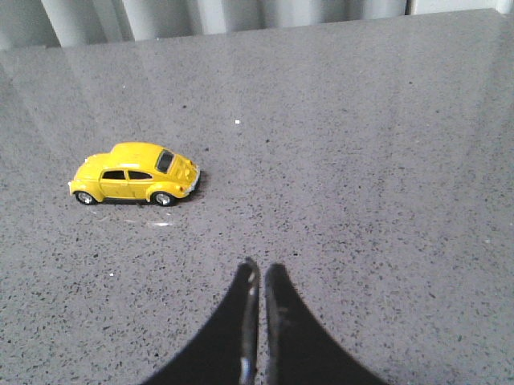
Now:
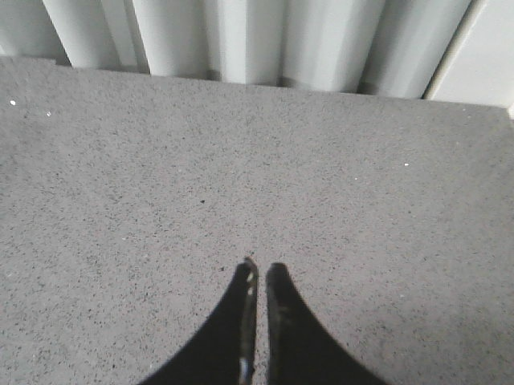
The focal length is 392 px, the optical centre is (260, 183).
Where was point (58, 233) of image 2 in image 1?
[30, 151]
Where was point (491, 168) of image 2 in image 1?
[492, 47]
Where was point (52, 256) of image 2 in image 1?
[21, 167]
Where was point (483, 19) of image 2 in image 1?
out of view
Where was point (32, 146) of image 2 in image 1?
[15, 98]
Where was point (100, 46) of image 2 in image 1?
[86, 23]
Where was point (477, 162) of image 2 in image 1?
[476, 45]
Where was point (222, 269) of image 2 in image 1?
[206, 153]
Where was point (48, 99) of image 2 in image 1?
[35, 69]
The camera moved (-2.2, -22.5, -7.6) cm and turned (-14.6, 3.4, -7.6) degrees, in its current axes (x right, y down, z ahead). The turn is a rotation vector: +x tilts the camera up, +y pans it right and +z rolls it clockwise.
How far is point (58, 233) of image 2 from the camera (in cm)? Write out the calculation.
In image 1: (30, 151)
Lens distortion: small
With the camera's turn undone = (30, 151) rotated by (14.6, -3.4, 7.6) degrees = (-6, 7)
Parallax in y = 7 - 233 = -226 px
Pixels from centre = 7 - 183 = -176 px
Depth = (focal length * move down - pixels from centre * move ahead) / parallax = (392 * (-22.5) - (-176) * (-7.6)) / (-226) = (-8820 - 1337.6) / (-226) = -10157.6 / (-226) = 44.9 cm
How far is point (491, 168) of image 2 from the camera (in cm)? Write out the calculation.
In image 1: (492, 47)
Lens distortion: small
With the camera's turn undone = (492, 47) rotated by (14.6, -3.4, 7.6) degrees = (511, -35)
Parallax in y = -35 - 168 = -203 px
Pixels from centre = -35 - 183 = -218 px
Depth = (focal length * move down - pixels from centre * move ahead) / parallax = (392 * (-22.5) - (-218) * (-7.6)) / (-203) = (-8820 - 1656.8) / (-203) = -10476.8 / (-203) = 51.6 cm
